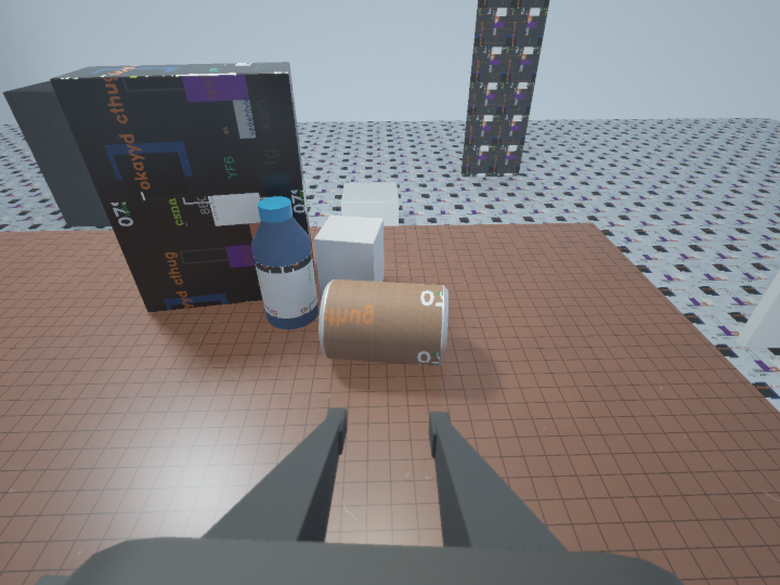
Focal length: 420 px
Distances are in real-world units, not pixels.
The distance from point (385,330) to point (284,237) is 13.0 cm.
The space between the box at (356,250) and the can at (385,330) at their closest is 3.5 cm.
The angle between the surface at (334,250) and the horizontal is 90°.
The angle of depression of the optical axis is 35°.
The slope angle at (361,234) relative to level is 0°.
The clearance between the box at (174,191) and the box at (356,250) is 0.9 cm.
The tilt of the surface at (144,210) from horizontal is 90°.
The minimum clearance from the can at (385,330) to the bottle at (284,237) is 2.9 cm.
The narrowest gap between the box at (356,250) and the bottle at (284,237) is 0.8 cm.
